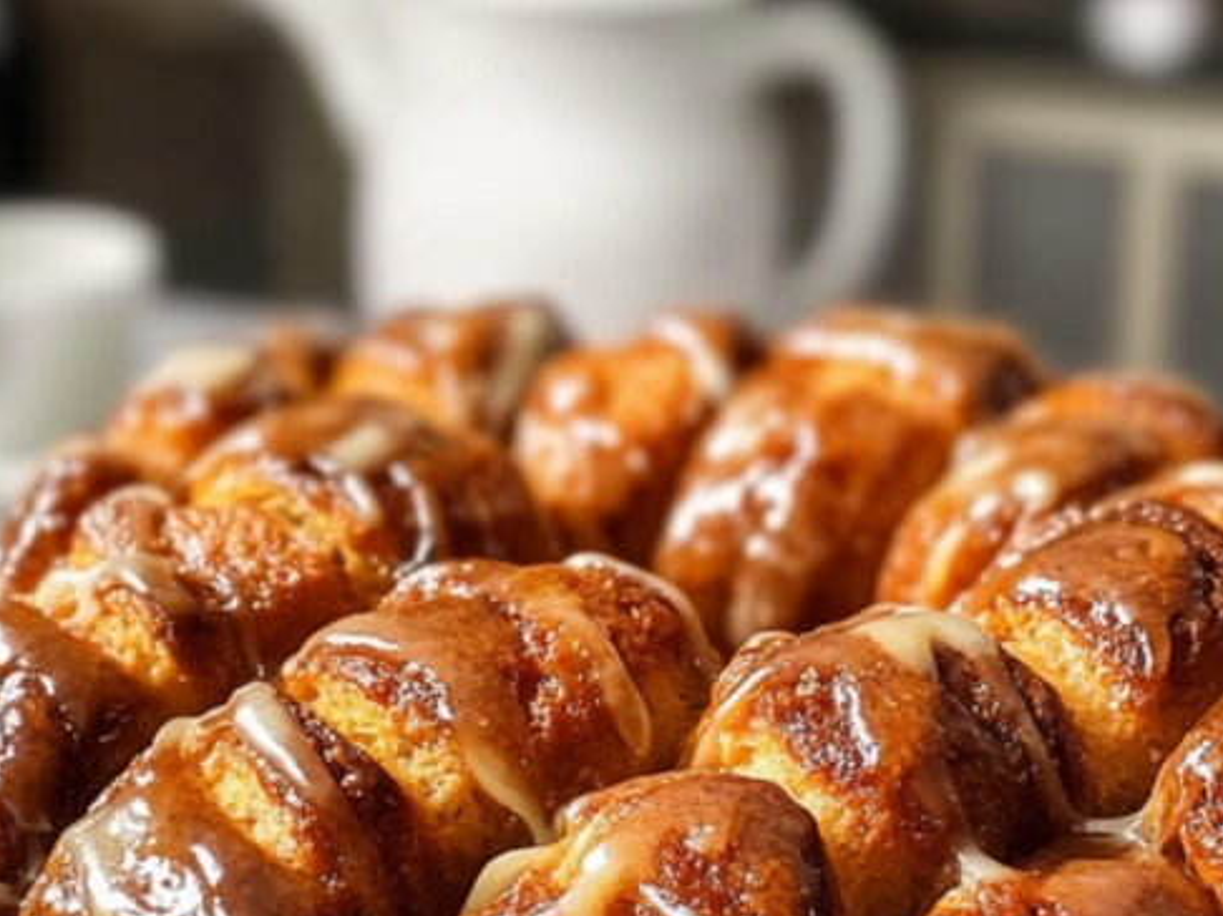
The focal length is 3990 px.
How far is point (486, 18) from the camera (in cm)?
103.4
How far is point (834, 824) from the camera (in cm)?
63.2
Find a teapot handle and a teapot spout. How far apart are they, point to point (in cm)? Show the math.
Teapot handle: at (851, 149), depth ≈ 108.5 cm
Teapot spout: at (335, 16), depth ≈ 106.7 cm
Difference across the image ≈ 14.2 cm
Depth difference = 108.5 − 106.7 = 1.8 cm
Straight-line distance = √(difference across the image² + depth difference²) = √(14.2² + 1.8²) = 14.3 cm
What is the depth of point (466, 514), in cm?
71.3
